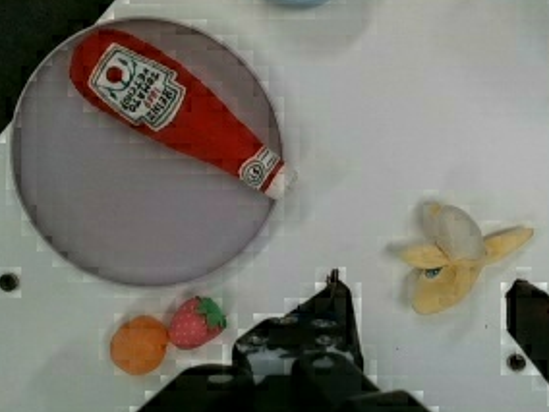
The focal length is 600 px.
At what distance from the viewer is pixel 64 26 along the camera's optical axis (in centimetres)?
131.0

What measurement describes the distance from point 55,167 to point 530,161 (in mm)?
455

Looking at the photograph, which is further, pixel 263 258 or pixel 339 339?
pixel 263 258

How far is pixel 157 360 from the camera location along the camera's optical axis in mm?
561

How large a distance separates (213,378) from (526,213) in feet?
1.729

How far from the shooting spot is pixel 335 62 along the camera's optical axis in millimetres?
575

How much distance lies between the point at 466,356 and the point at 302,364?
507mm

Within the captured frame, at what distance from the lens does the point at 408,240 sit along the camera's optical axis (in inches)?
22.46

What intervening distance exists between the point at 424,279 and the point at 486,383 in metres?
0.117

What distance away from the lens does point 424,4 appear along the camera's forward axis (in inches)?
22.58

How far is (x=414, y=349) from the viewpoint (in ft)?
1.870

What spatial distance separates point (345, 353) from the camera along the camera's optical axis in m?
0.116

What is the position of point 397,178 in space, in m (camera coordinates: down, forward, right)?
(-0.026, 0.571, 0.119)

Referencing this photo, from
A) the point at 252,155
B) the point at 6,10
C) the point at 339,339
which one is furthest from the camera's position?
the point at 6,10

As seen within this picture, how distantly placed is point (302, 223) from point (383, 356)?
0.494ft

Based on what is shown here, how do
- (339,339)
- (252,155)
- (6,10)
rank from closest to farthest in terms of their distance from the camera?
(339,339), (252,155), (6,10)

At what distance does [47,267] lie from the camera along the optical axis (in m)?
0.586

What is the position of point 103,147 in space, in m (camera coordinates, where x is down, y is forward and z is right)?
(-0.055, 0.581, -0.162)

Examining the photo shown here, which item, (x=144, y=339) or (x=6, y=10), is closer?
(x=144, y=339)

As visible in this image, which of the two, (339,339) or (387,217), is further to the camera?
(387,217)

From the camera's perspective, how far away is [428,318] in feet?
1.869

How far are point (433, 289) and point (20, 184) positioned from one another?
399mm

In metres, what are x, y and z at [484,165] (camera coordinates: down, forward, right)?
(-0.039, 0.567, 0.204)
